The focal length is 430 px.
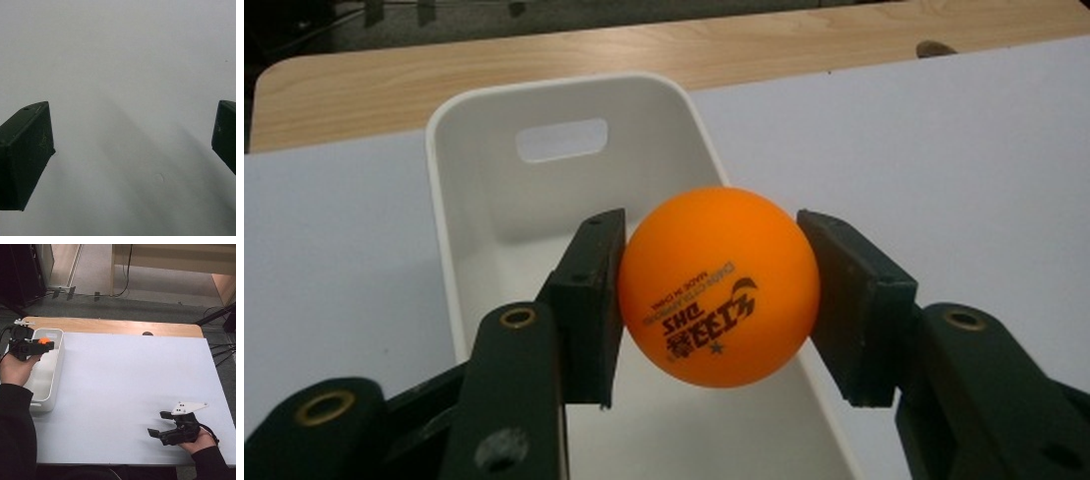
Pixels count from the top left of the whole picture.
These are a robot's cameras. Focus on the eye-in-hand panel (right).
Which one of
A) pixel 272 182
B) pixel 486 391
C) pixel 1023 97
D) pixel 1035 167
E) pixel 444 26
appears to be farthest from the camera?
pixel 444 26

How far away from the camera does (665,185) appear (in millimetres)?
216

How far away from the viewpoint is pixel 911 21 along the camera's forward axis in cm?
43.4

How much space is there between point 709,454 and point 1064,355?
0.223m

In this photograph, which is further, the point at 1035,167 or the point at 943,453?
the point at 1035,167

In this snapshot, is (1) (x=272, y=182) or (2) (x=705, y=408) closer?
(2) (x=705, y=408)

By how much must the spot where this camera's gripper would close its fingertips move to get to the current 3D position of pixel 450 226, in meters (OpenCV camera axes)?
(-0.080, -0.012, 0.026)

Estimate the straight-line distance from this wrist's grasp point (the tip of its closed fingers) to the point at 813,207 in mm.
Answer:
188

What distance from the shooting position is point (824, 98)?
329mm

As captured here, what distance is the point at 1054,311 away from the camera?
26.7cm

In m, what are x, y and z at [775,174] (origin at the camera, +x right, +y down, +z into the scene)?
(0.072, -0.043, 0.287)

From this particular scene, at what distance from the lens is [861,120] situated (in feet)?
1.060

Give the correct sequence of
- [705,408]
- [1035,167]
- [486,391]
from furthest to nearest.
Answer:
[1035,167]
[705,408]
[486,391]

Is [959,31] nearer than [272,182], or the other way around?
[272,182]

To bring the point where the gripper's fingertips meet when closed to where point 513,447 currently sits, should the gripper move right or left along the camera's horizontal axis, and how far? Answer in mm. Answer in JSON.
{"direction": "left", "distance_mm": 27}

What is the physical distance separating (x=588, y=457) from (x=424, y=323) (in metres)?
0.104

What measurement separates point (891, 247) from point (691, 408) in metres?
0.164

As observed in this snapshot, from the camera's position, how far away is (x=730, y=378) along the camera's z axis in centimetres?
8.3

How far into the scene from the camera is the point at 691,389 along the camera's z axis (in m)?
0.215

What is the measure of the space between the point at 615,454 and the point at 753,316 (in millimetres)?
152

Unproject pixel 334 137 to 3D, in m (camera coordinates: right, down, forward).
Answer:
(-0.213, -0.066, 0.275)

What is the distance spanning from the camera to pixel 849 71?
1.144 ft

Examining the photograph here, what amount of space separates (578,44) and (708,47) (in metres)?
0.110

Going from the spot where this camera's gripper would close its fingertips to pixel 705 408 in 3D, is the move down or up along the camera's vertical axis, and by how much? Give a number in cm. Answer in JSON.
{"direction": "down", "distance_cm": 7.4}

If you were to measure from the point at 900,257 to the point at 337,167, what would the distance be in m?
0.340

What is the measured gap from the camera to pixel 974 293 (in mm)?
265

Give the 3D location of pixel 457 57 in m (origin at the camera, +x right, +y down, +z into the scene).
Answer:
(-0.158, -0.137, 0.323)
